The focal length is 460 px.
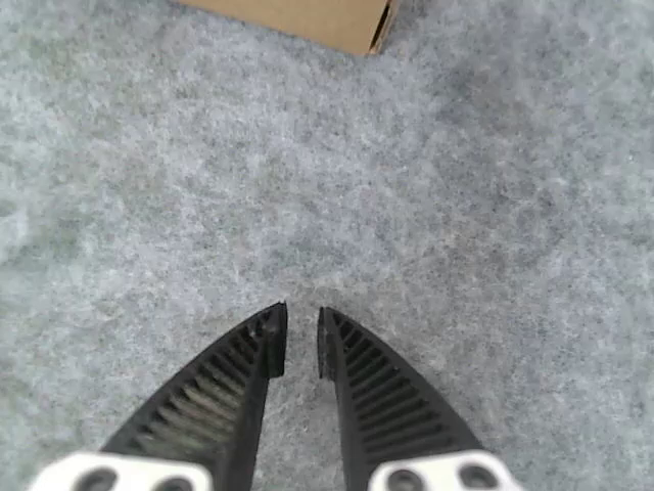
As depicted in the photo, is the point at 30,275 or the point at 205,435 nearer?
the point at 205,435

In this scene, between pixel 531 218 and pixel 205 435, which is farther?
pixel 531 218

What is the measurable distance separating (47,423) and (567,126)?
0.18 m

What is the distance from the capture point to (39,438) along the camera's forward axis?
0.422 feet

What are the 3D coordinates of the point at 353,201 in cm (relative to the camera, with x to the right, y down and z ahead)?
(0.5, -1.4, 14.3)

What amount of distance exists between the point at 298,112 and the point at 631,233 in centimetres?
11.4

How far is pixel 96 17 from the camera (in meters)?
0.14

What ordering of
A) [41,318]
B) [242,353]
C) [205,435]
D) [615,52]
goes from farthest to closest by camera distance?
1. [615,52]
2. [41,318]
3. [242,353]
4. [205,435]

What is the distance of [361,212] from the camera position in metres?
0.14

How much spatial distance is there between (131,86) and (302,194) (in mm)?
61

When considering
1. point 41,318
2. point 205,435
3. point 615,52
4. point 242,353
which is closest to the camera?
point 205,435

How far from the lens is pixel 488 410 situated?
14.1 centimetres

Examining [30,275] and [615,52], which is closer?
[30,275]

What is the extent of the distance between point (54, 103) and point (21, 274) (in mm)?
51

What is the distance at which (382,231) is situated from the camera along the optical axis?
0.14 metres

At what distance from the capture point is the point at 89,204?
0.14 metres

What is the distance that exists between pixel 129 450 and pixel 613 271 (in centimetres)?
14.5

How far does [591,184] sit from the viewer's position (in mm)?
150

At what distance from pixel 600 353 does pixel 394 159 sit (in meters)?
0.09

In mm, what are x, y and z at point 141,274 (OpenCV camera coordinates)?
(-57, 8, 135)

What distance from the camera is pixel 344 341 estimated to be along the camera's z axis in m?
0.12

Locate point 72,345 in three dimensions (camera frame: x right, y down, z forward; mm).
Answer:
(-75, 28, 131)

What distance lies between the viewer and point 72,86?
0.453 ft
